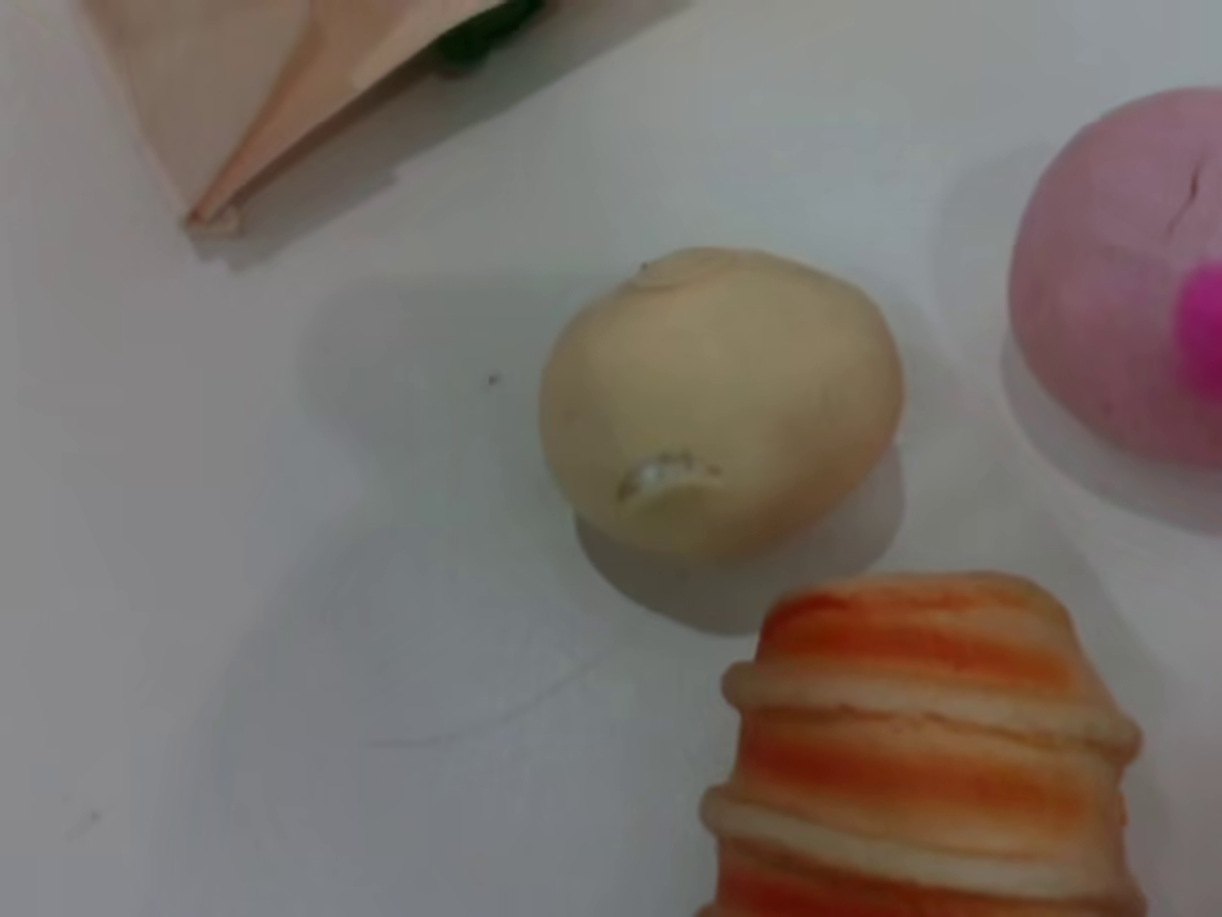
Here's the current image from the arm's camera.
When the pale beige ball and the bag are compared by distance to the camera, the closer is the pale beige ball.
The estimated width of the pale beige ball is 2.4 inches.
